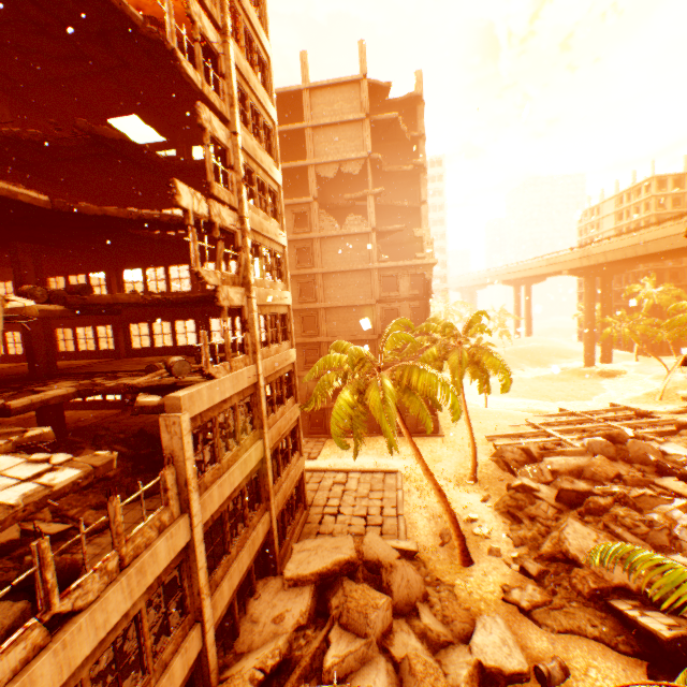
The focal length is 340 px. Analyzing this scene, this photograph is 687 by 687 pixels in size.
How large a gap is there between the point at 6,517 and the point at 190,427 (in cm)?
407

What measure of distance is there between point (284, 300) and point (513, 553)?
51.0 ft

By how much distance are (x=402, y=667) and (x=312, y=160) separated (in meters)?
32.4

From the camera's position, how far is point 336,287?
1226 inches

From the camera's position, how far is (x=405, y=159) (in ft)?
123

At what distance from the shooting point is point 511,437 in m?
29.8

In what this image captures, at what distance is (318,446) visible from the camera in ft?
100

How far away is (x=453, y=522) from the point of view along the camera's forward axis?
15.2 m

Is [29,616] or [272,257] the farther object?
[272,257]

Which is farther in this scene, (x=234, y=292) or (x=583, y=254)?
(x=583, y=254)

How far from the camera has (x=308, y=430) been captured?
32906mm

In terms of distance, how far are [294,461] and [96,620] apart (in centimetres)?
1203

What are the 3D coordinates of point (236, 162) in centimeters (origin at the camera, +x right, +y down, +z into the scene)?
(-394, -666, 1266)

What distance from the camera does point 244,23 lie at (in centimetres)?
1424

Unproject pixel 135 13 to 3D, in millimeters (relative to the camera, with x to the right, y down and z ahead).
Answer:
(-6311, -10030, 10438)

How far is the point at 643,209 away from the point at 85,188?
81398 mm

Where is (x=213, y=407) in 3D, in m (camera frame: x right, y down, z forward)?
(-3.94, 1.93, 10.38)

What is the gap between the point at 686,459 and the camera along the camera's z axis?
2006cm

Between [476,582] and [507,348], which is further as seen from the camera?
[507,348]

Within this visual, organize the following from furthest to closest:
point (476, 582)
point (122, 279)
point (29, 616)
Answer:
point (122, 279) > point (476, 582) > point (29, 616)

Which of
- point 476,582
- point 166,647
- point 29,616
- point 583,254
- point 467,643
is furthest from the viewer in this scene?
point 583,254

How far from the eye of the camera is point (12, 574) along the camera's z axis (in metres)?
6.60

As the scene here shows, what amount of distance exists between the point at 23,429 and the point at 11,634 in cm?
567
